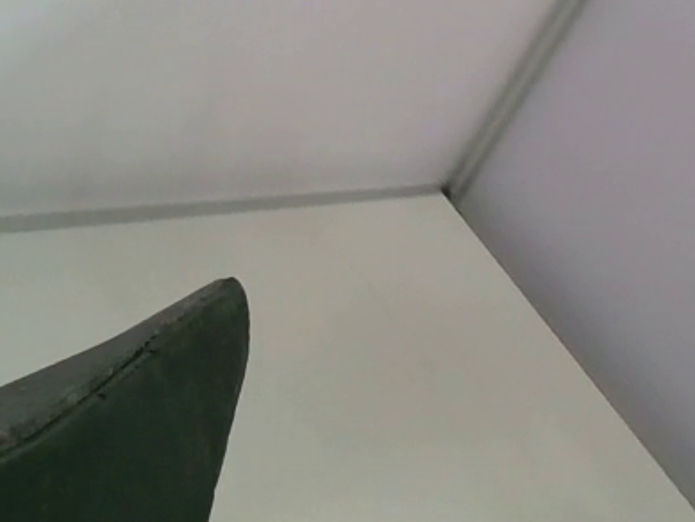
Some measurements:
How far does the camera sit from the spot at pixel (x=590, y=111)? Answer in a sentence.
Seen from the camera, the spot at pixel (x=590, y=111) lies at a depth of 0.946 meters.

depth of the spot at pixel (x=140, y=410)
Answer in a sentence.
Relative to the camera, the spot at pixel (x=140, y=410) sits at a depth of 0.109 meters.

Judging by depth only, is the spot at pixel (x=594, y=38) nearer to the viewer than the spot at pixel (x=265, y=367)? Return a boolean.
false

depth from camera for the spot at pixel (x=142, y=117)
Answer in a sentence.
By my estimate, the spot at pixel (x=142, y=117) is 0.781 meters from the camera.

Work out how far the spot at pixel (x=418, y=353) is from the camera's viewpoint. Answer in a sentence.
The estimated depth of the spot at pixel (x=418, y=353) from the camera is 0.851 meters.

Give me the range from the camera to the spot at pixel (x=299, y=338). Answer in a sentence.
The spot at pixel (x=299, y=338) is at a depth of 0.802 meters.

